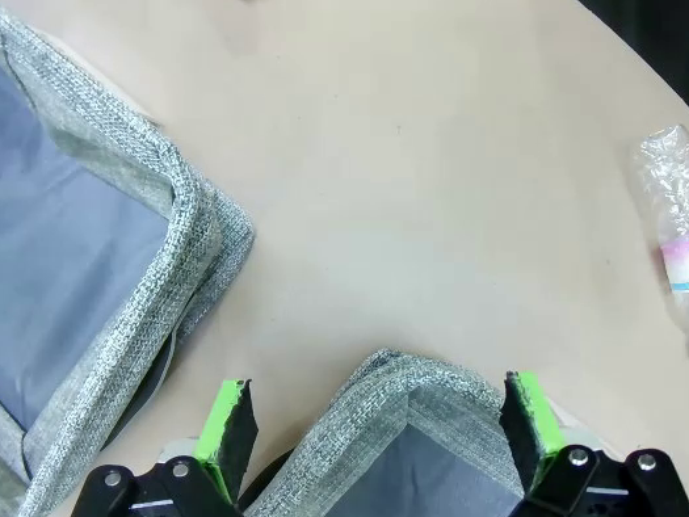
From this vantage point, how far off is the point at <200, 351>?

Approximately 26.0 cm

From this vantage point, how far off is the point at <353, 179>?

Approximately 28.1 cm

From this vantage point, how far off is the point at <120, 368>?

Approximately 16.8 cm

